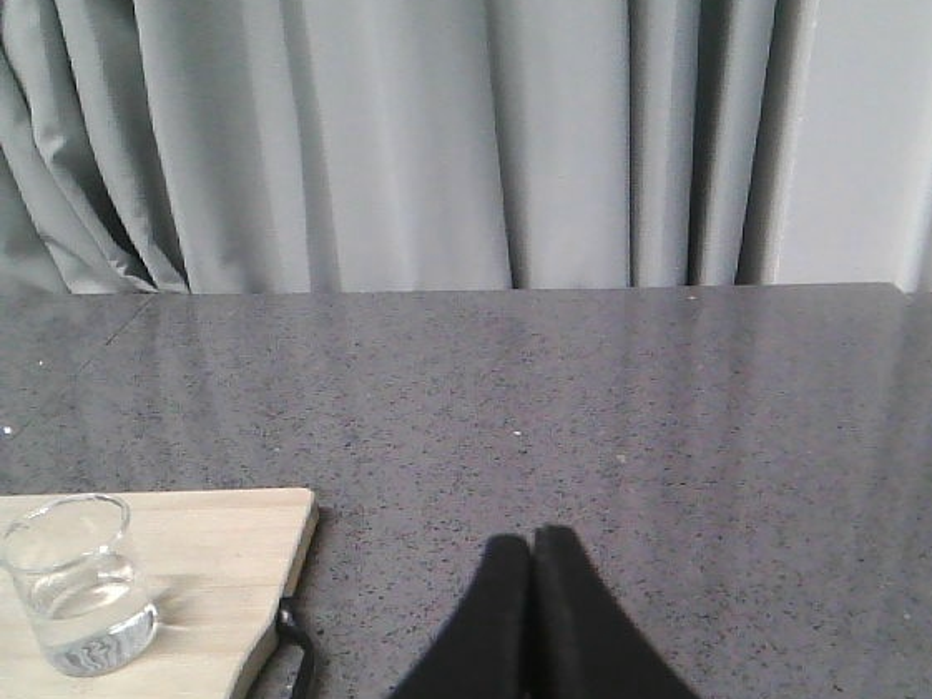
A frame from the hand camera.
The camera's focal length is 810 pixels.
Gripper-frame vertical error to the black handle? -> 0.170 metres down
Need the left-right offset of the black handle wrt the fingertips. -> 0.110 metres left
